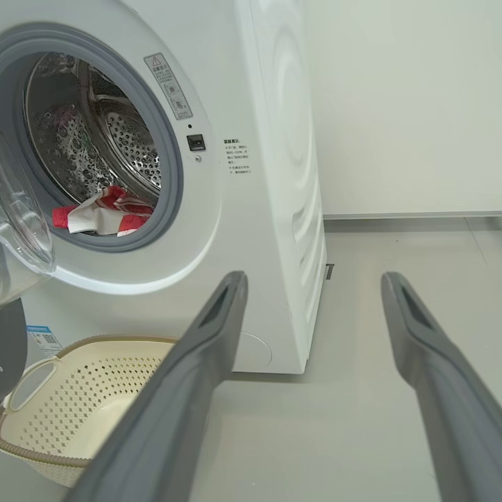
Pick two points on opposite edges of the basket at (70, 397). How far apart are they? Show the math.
Real size ~ 22.9 cm
Edges: (25, 461), (114, 336)
Size in the image = sqrt((114 - 25)**2 + (461 - 336)**2) = 153 px
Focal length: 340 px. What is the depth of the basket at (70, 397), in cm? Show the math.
Distance = focal length * real size / size in the image = 340 * 22.9 / 153 = 50.9 cm
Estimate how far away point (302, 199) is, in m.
0.64
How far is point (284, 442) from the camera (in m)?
0.55
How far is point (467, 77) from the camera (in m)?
0.81
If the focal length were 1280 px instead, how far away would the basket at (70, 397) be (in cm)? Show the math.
Distance = focal length * real size / size in the image = 1280 * 22.9 / 153 = 191.6 cm
